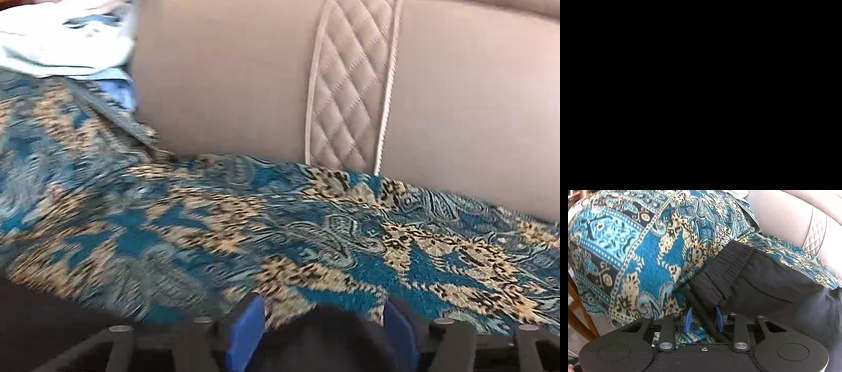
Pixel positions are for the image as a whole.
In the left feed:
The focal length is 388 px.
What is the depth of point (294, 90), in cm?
42.3
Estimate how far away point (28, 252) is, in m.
0.281
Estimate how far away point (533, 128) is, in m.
0.375
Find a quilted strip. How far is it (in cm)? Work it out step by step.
Location: (353, 81)
Edge pixels: (308, 75), (392, 84)
Apparent size = sqrt((392 - 308)^2 + (84 - 75)^2) = 84 px
Real size ≈ 9.3 cm
Depth = focal length * real size / apparent size = 388 * 9.3 / 84 = 43.0 cm
